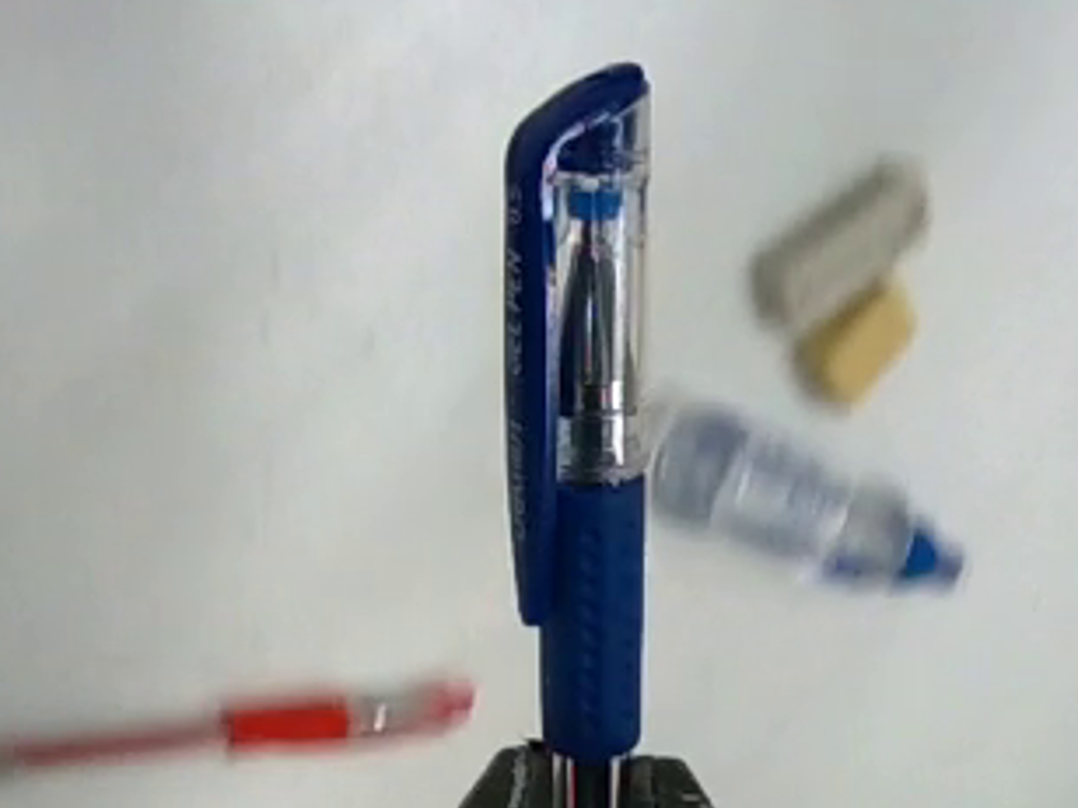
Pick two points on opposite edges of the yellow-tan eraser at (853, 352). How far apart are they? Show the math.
Actual span ≈ 3.7 cm
Edge pixels: (807, 384), (911, 313)
Span in the image = sqrt((911 - 807)^2 + (384 - 313)^2) = 126 px
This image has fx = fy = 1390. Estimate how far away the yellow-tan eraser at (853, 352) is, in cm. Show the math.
Distance from the camera = focal length * actual span / span in the image = 1390 * 3.7 / 126 = 40.8 cm
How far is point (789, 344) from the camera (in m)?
0.38
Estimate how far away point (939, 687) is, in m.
0.50
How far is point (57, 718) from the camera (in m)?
0.29
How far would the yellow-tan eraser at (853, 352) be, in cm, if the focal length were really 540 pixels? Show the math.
Distance from the camera = focal length * actual span / span in the image = 540 * 3.7 / 126 = 15.9 cm
